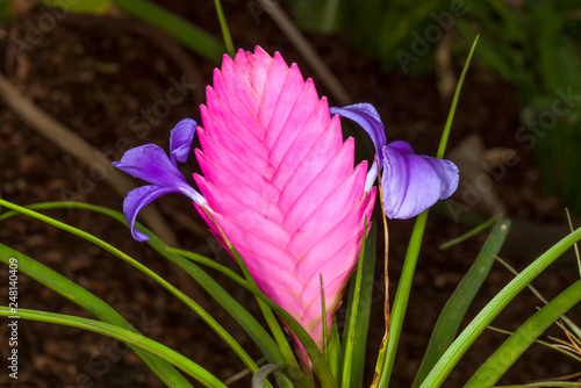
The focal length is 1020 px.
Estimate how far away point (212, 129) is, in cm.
39.0
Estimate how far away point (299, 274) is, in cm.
41.1
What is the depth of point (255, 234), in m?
0.398
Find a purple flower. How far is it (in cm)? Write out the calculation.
Position in the image: (402, 169)
Edge pixels: (346, 107), (434, 203)
Size in the image = √((434 - 346)² + (203 - 107)²) = 130 px
True size ≈ 5.0 cm
Distance = focal length · true size / size in the image = 1020 · 5.0 / 130 = 39.2 cm
